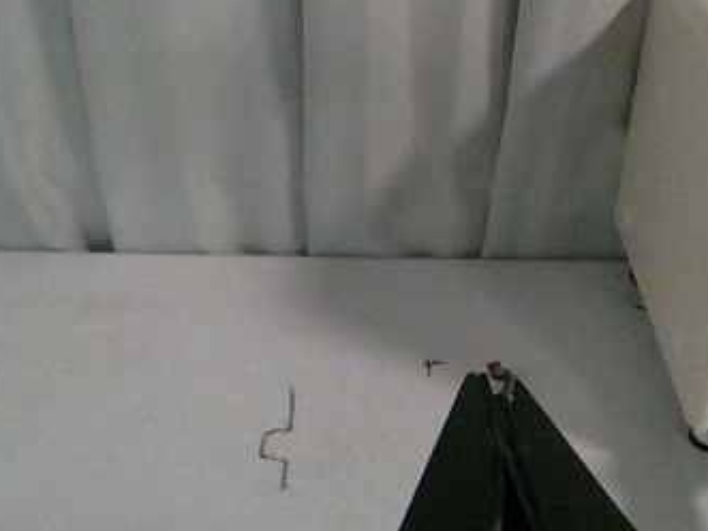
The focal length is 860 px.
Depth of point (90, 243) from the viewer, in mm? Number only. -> 603
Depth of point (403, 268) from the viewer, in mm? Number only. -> 566
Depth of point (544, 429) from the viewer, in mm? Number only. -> 87
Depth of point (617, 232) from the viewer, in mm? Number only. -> 537
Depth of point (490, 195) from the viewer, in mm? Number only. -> 560
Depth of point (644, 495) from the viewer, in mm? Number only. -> 410
